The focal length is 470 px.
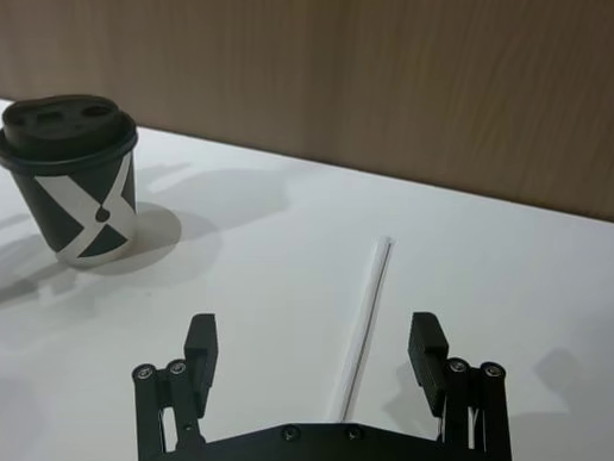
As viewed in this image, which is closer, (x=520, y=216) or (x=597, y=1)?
(x=597, y=1)

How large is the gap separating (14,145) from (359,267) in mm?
251

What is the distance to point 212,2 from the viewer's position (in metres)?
0.417

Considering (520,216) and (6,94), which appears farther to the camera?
(6,94)

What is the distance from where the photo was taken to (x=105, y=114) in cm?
30.8

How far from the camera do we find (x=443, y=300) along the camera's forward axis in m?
0.349

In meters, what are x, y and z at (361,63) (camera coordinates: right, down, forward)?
(0.047, -0.146, 0.410)

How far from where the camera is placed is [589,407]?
287mm

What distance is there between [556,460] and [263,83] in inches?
14.71

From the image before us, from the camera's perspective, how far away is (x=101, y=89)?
51.2 centimetres

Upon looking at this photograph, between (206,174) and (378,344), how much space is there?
241mm

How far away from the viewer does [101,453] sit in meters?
0.239

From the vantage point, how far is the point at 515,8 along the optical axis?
1.149ft

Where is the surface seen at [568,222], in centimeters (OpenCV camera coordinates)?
(23.7, -0.8, 43.4)

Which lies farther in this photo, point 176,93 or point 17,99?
point 17,99

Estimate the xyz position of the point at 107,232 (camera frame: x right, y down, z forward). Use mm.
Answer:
(-141, 2, 323)

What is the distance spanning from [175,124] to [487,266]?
349 millimetres

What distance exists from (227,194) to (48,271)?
164 millimetres

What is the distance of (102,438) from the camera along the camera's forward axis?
24.5cm

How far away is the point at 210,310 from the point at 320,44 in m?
0.249

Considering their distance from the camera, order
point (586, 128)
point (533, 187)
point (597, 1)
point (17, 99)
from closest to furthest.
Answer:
point (597, 1) → point (586, 128) → point (533, 187) → point (17, 99)

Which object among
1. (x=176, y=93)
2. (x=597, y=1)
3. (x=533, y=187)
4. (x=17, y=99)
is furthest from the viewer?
(x=17, y=99)

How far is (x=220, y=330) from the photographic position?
308 mm
